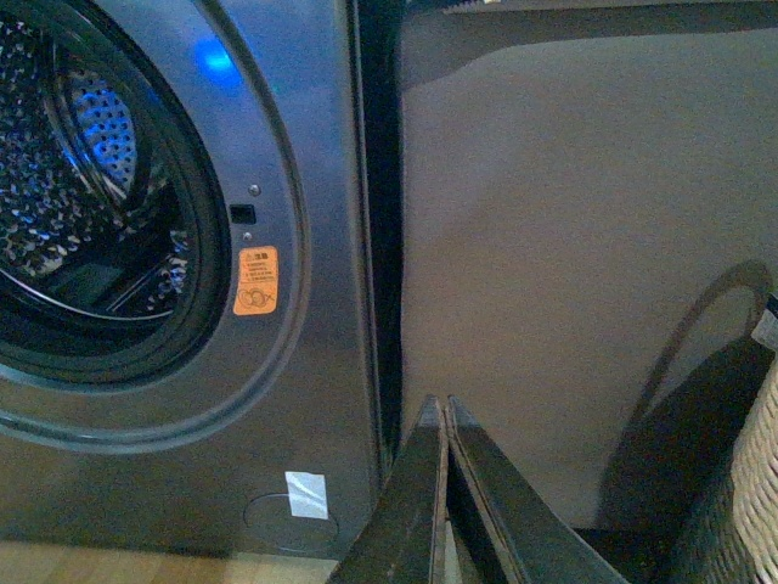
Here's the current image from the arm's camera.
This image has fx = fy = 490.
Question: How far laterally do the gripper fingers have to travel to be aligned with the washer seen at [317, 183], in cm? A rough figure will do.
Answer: Maybe 6 centimetres left.

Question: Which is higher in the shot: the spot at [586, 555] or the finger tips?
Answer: The finger tips are higher in the shot.

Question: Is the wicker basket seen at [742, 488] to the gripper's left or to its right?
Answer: Going by the photo, right.

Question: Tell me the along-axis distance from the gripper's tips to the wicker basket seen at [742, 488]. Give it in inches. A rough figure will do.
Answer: That'd be 6 inches.

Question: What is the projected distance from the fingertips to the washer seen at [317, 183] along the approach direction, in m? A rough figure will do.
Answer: Close to 0.24 metres.

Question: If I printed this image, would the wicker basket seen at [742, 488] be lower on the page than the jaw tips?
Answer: Yes.

